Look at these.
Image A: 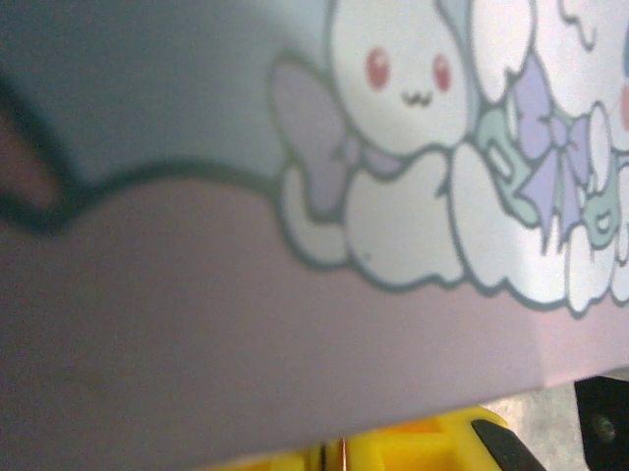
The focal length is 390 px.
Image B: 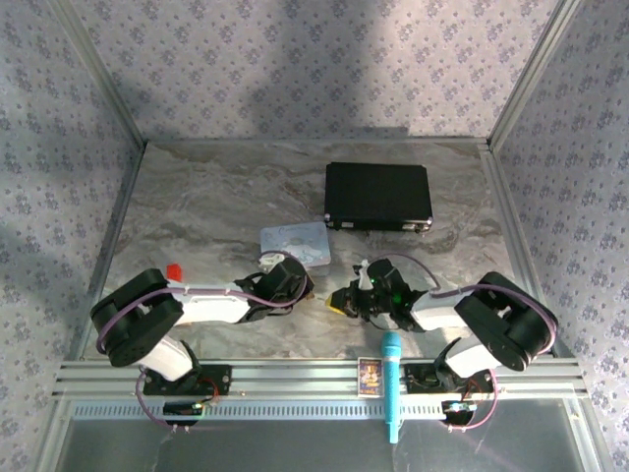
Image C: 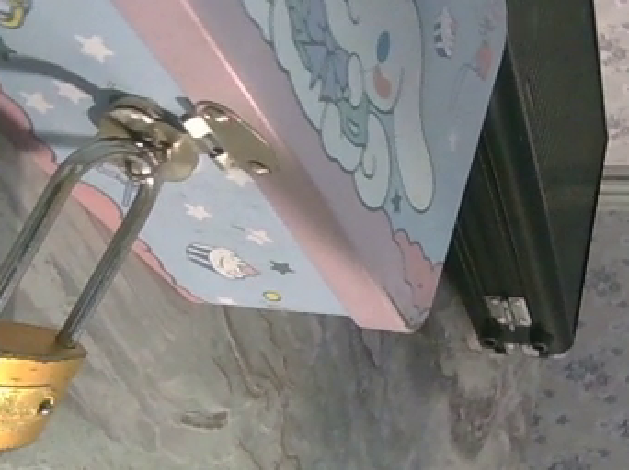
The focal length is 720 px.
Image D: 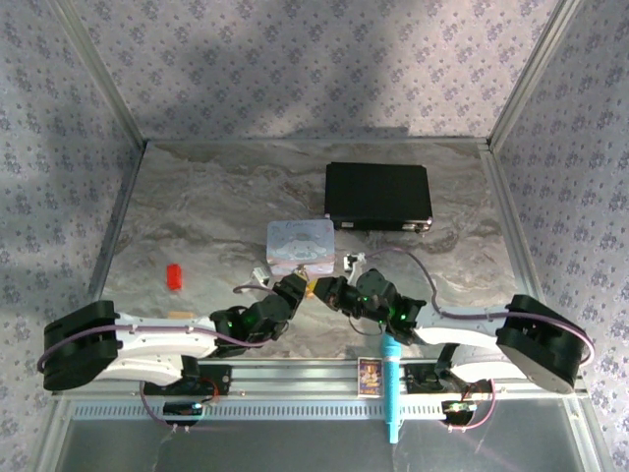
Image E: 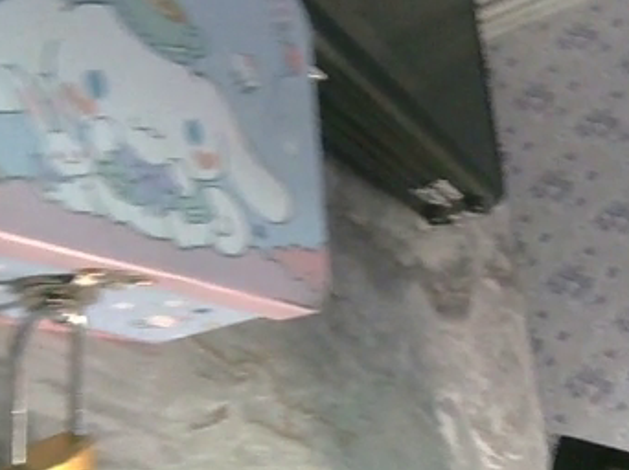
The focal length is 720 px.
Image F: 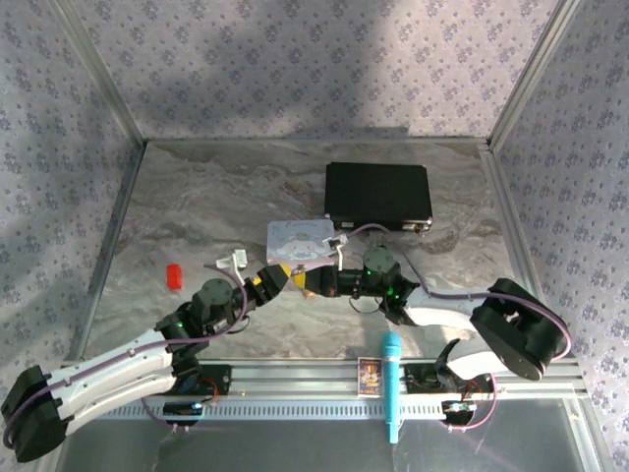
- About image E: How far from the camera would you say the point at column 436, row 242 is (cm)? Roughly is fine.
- Estimated at 56cm.
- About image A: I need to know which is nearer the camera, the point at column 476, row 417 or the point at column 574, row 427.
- The point at column 476, row 417 is the nearer one.
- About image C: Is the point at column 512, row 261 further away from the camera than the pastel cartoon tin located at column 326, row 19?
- yep
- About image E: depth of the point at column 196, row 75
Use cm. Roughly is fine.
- 22cm or so.
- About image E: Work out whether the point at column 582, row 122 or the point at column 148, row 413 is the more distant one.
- The point at column 582, row 122 sits farther back.
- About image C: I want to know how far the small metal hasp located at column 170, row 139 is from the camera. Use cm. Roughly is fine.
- Its depth is about 14cm.
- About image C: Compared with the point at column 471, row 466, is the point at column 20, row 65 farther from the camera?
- nope
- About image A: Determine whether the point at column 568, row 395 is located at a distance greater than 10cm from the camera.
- yep
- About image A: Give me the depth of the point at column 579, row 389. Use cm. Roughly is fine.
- Somewhere near 15cm.
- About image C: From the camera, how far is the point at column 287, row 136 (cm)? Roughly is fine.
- It's roughly 13cm from the lens.
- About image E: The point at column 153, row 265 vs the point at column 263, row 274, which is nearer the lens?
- The point at column 153, row 265, by the look of it.
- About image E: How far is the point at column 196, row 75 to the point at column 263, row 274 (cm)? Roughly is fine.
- It comes to 6cm.
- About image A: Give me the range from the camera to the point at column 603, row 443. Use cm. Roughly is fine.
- 15cm from the camera.
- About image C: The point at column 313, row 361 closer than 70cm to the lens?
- yep
